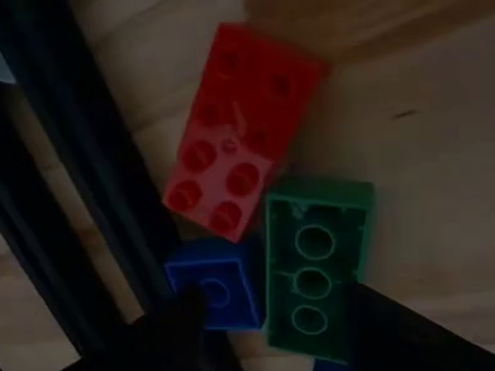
Starting a slow downward pan at the top of the picture, which would a viewer see before the other: the small red block @ x=263, y=76 or the green brick @ x=319, y=209? Answer in JSON. Answer: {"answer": "the small red block"}
If this photo were rotated 180 degrees, which would then sit nearer the top edge, the green brick @ x=319, y=209 or the small red block @ x=263, y=76? Answer in JSON. Answer: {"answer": "the green brick"}
